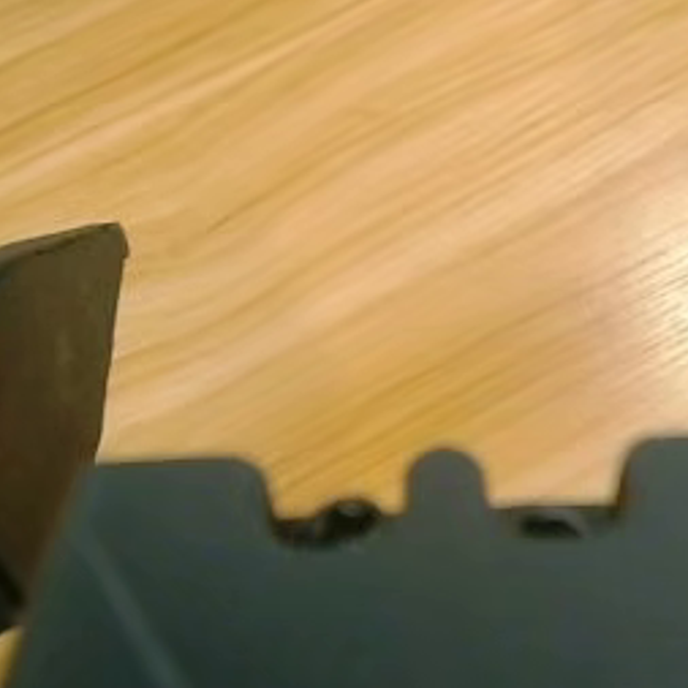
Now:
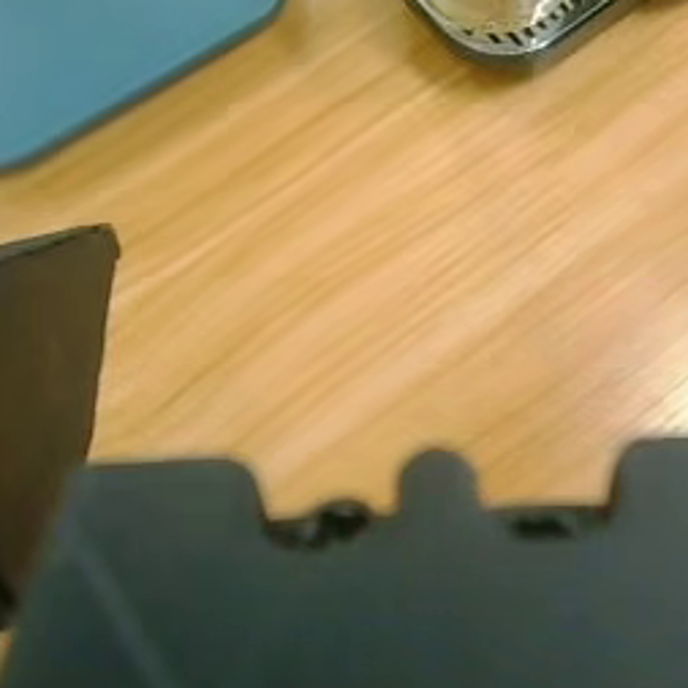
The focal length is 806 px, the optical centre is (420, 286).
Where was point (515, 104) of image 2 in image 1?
out of view
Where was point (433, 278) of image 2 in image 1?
[517, 131]
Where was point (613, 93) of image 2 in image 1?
out of view
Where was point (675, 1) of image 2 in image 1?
out of view
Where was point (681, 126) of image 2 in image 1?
out of view
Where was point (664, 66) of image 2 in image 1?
out of view
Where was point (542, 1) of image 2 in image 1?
out of view
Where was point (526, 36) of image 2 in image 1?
out of view
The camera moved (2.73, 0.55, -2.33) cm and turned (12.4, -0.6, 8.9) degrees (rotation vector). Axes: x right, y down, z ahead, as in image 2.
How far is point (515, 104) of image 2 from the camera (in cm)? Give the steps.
Same point in image 1: out of view, so can't triangulate
Depth ≈ 32.7 cm
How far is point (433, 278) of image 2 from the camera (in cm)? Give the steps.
Same point in image 1: (517, 131)
Lens distortion: small
Corrected for the turn = (517, 131) rotated by (-12.4, 0.6, -8.9) degrees = (512, 293)
Parallax in x = 512 − 433 = 79 px
Pixels from centre = 512 − 420 = 92 px
Depth = (focal length × move right − pixels from centre × move ahead) / parallax = (806 × 2.73 − 92 × (-2.33)) / 79 = (2200.38 − (-214.36)) / 79 = 2414.74 / 79 = 30.6 cm
